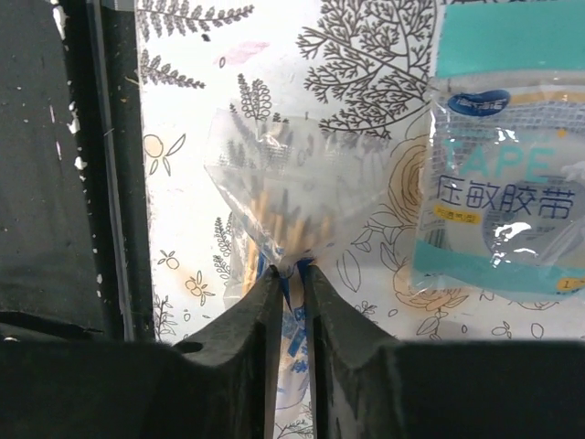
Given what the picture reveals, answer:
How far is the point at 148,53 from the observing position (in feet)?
0.42

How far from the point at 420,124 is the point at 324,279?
5.7 centimetres

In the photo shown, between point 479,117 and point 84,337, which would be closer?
point 479,117

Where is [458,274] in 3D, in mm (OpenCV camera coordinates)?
(55, 18, 131)

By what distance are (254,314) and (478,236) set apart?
7.5 centimetres

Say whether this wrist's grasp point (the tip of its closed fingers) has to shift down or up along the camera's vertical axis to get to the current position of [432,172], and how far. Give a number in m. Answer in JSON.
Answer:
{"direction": "up", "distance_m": 0.035}

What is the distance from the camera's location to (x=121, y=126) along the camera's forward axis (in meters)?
0.14

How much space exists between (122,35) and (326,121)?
71 millimetres

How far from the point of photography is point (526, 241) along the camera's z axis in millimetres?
118

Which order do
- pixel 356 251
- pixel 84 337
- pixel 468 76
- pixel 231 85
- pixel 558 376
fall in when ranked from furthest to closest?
pixel 84 337
pixel 356 251
pixel 231 85
pixel 468 76
pixel 558 376

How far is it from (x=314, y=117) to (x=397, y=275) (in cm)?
6.9

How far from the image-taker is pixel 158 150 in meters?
0.14

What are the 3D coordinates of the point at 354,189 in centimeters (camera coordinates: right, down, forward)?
(2.2, -1.0, 13.8)

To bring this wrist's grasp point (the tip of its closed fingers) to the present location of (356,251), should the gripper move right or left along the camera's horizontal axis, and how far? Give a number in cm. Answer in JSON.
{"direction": "right", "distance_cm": 2.4}

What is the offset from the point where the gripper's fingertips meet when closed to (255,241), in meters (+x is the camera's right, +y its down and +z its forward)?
(-0.014, -0.011, 0.003)

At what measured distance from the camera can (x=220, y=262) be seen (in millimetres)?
165

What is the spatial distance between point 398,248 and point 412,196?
0.072 ft

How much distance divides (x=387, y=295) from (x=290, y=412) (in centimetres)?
9.5

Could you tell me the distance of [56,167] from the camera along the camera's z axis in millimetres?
154

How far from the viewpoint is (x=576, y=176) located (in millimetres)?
108

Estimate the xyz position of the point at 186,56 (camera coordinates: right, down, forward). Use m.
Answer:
(-0.033, -0.052, 0.126)

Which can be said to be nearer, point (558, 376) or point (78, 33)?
point (558, 376)

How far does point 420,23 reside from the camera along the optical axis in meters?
0.11

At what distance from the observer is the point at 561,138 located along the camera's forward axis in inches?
4.21

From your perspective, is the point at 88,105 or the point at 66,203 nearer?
the point at 88,105

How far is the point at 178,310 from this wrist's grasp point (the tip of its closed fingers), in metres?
0.07

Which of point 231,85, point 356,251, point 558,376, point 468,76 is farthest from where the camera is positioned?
point 356,251
